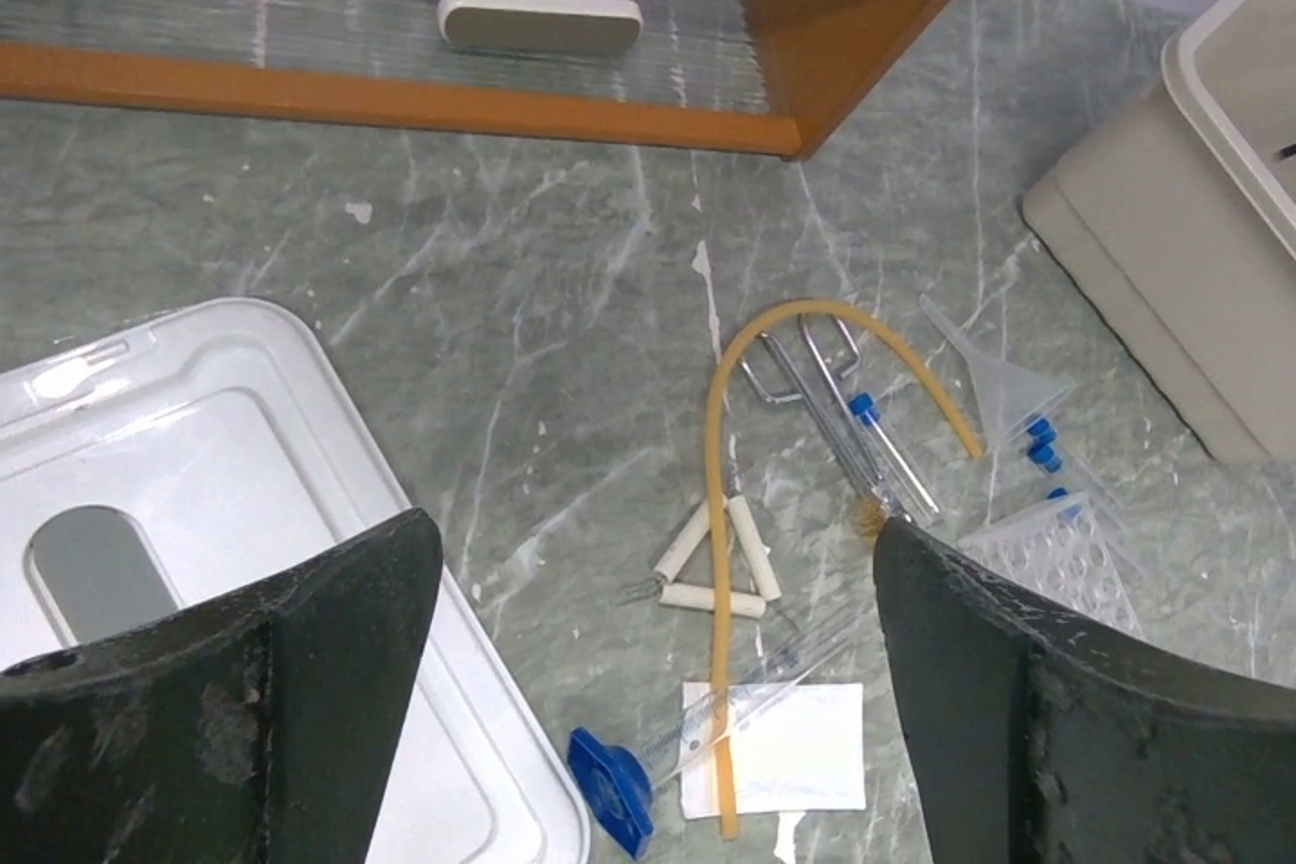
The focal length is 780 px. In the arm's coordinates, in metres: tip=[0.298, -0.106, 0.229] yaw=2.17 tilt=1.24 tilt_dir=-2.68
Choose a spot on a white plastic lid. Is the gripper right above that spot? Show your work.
White plastic lid: at (186, 423)
Going straight down, the gripper lands at: (485, 624)
Offset right in the picture: about -0.127 m
Offset up in the picture: about 0.071 m
Picture right, in the arm's axes = (cos(yaw), sin(yaw)) = (cos(2.17), sin(2.17)) = (-0.564, 0.826)
Picture up, in the arm's axes = (-sin(yaw), cos(yaw)) = (-0.826, -0.564)
Move = offset right * picture right + offset up * picture up = -0.127 * (-0.564, 0.826) + 0.071 * (-0.826, -0.564) = (0.013, -0.145) m
Goal = tip + move = (0.298, -0.106) + (0.013, -0.145) = (0.311, -0.251) m
Length of the move = sqrt(0.013^2 + (-0.145)^2) = 0.146 m
Lined up (within 0.02 m)? 0.146 >= 0.02, so no
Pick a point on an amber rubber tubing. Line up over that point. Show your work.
Amber rubber tubing: at (801, 306)
Going straight down, the gripper lands at: (485, 624)
Offset right in the picture: about 0.154 m
Offset up in the picture: about 0.178 m
Picture right, in the arm's axes = (cos(yaw), sin(yaw)) = (cos(2.17), sin(2.17)) = (-0.564, 0.826)
Picture up, in the arm's axes = (-sin(yaw), cos(yaw)) = (-0.826, -0.564)
Move = offset right * picture right + offset up * picture up = 0.154 * (-0.564, 0.826) + 0.178 * (-0.826, -0.564) = (-0.234, 0.027) m
Goal = tip + move = (0.298, -0.106) + (-0.234, 0.027) = (0.064, -0.079) m
Length of the move = sqrt((-0.234)^2 + 0.027^2) = 0.236 m
Lined up before moving (within 0.02 m)? 0.236 >= 0.02, so no
